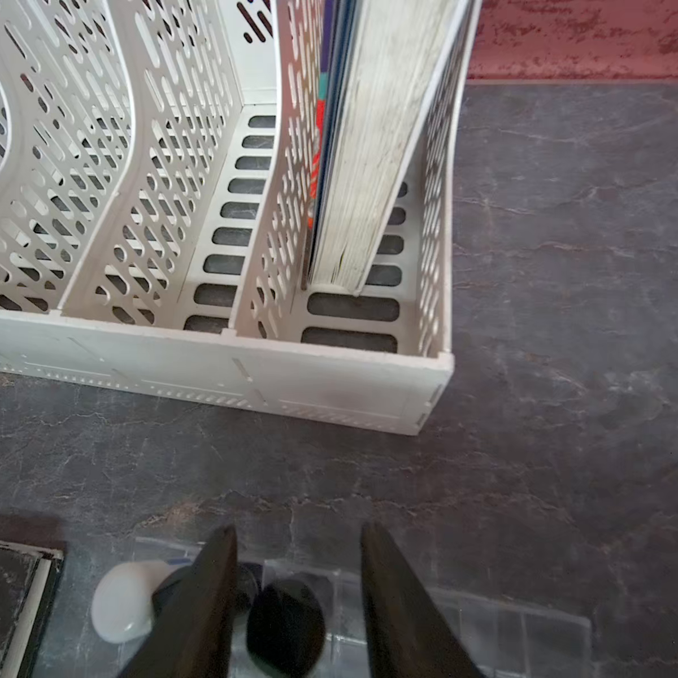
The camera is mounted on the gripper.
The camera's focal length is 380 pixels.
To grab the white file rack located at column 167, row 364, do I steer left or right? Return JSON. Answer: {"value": "left"}
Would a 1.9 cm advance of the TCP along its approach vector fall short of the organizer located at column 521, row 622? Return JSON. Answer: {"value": true}
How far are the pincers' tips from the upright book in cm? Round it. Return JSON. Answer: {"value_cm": 14}
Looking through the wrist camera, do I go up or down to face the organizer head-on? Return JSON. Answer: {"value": "down"}
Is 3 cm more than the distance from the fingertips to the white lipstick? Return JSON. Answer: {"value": false}
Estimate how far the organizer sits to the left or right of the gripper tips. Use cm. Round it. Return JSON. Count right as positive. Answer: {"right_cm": 10}
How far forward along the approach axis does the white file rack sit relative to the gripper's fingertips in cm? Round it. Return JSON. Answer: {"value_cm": 9}
